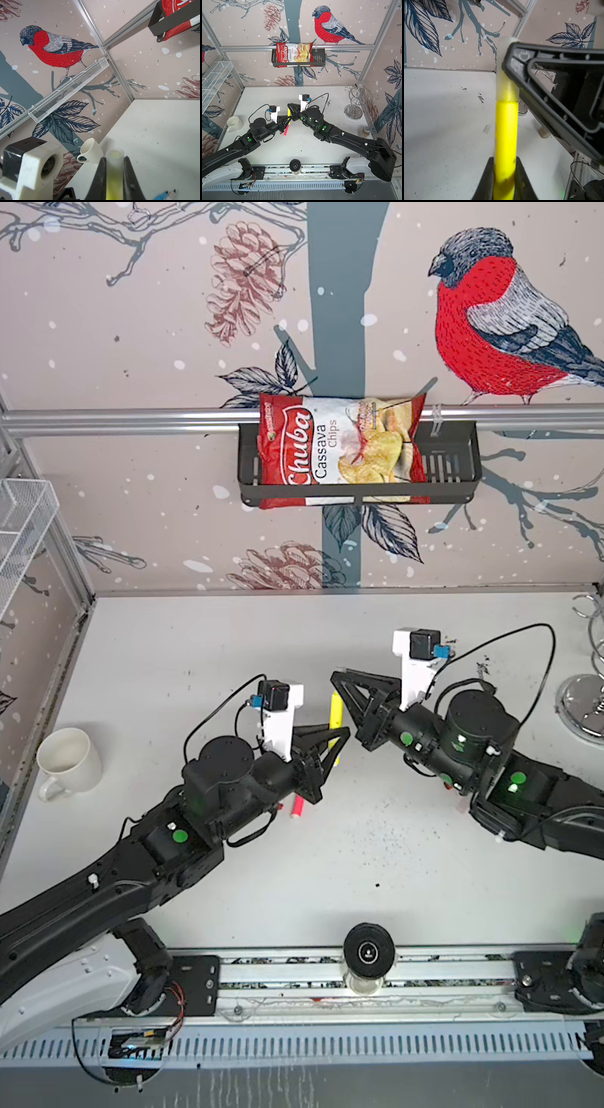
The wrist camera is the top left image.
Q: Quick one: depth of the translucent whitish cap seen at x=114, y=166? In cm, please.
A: Approx. 8.4 cm
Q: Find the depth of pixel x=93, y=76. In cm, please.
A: Approx. 63.0 cm
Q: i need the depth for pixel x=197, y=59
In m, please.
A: Approx. 0.415 m
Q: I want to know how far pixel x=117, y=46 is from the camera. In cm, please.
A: Approx. 67.9 cm
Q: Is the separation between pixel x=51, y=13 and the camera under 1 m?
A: Yes
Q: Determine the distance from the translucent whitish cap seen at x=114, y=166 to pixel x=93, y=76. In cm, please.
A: Approx. 57.3 cm
